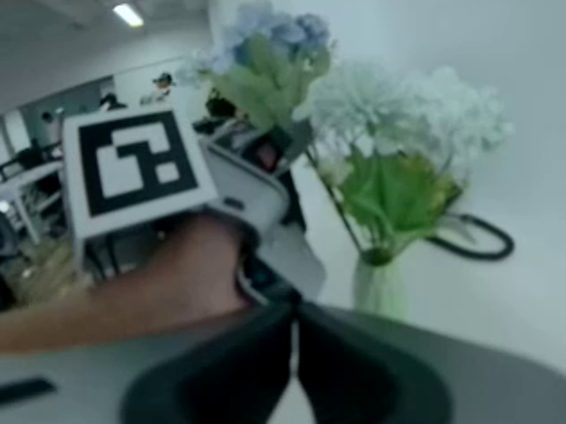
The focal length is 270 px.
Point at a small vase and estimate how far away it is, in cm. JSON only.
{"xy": [380, 294], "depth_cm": 21.8}
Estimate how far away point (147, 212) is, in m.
0.107
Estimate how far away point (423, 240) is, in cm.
41.8
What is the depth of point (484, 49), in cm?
35.5
